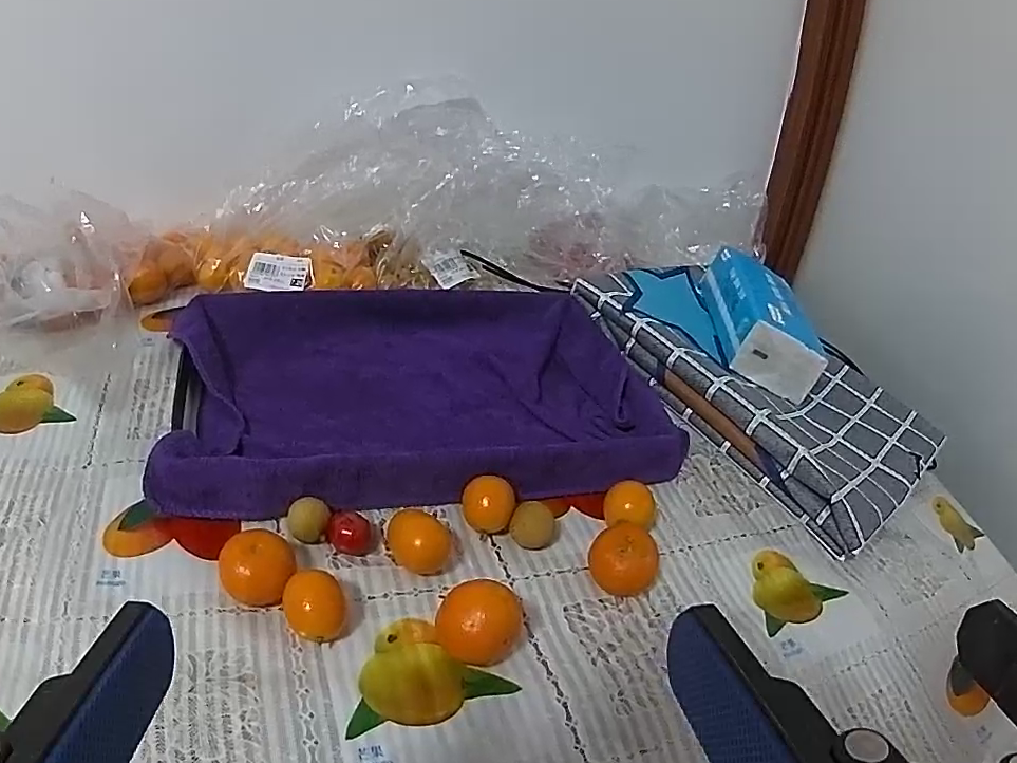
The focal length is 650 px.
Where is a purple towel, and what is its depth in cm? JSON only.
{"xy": [388, 395], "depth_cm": 46.9}
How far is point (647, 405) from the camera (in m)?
0.451
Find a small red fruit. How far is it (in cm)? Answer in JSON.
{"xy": [353, 534], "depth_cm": 34.8}
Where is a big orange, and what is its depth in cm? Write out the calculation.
Location: (482, 619)
Endpoints: (435, 622), (523, 622)
Span in the image = 523 - 435 = 88 px
Physical span: about 4.2 cm
Distance from the camera = focal length * physical span / span in the image = 650 * 4.2 / 88 = 31.0 cm
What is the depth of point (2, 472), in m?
0.363
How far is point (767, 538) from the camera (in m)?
0.396
